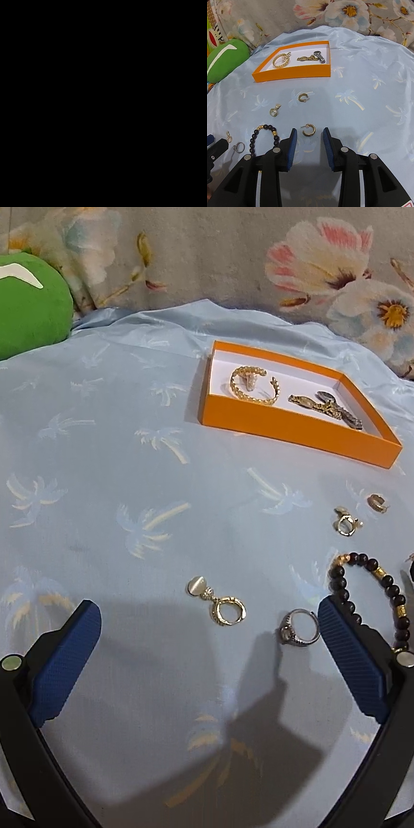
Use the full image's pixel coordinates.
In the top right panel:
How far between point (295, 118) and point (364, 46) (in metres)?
0.358

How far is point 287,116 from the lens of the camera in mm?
156

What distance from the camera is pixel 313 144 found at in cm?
11.8

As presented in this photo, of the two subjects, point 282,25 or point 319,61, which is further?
point 282,25

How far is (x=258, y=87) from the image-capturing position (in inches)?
9.10

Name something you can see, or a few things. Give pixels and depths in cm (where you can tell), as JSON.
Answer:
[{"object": "watch", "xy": [319, 56], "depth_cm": 27.1}, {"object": "pearl earring", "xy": [274, 111], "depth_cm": 16.0}, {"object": "orange tray", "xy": [293, 73], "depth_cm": 21.6}, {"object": "green cushion", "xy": [225, 60]}, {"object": "gold drop earring", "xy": [229, 136], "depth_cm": 13.9}, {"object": "silver ring", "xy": [238, 147]}]

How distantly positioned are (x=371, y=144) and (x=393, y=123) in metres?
0.058

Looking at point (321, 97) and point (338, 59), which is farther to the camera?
point (338, 59)

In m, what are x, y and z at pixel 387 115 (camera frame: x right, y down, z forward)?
(0.125, 0.019, 0.123)

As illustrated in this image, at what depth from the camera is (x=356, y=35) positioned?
0.304 metres

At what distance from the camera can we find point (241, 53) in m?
0.428

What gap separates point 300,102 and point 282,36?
433mm

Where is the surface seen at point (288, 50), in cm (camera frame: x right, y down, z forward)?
(-9.1, -22.1, 36.1)

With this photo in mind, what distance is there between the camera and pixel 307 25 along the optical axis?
38.0cm

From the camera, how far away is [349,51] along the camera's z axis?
289mm

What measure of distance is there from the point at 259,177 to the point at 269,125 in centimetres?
8.7

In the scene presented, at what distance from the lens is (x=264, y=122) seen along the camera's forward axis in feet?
0.500

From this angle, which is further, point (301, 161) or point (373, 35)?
point (373, 35)
